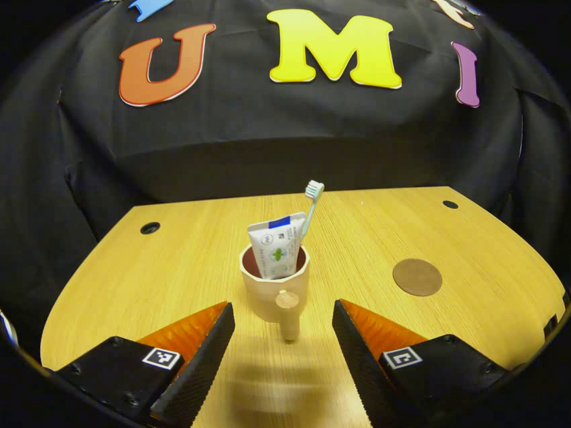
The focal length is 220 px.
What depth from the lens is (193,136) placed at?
452 millimetres

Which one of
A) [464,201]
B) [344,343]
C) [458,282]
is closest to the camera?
[344,343]

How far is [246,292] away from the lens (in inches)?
10.55

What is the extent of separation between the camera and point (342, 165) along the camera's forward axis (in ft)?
1.703

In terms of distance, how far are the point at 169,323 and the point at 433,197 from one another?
2.265ft

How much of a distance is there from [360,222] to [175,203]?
45.9 centimetres

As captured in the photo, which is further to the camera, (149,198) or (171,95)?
(149,198)

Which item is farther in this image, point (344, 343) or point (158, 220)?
point (158, 220)

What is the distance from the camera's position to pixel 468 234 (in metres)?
0.348

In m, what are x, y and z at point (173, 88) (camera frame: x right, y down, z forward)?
(-0.278, -0.355, 0.388)

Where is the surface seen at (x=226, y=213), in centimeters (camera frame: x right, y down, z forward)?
(-13.0, -0.2, 46.4)

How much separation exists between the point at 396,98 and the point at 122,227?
768 mm

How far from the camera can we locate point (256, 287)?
19.3 cm

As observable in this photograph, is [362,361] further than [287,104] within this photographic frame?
No

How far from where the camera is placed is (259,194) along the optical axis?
54.8cm

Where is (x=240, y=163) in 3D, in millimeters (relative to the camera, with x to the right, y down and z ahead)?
(-108, -140, 498)

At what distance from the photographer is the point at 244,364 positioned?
170 mm

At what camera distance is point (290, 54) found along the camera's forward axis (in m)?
0.369

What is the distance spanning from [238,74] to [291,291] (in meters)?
0.510

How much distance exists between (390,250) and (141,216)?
560 mm

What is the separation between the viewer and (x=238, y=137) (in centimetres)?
46.2

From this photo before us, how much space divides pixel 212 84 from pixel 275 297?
0.514 metres

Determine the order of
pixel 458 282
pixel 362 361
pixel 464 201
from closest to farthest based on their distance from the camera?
pixel 362 361 < pixel 458 282 < pixel 464 201
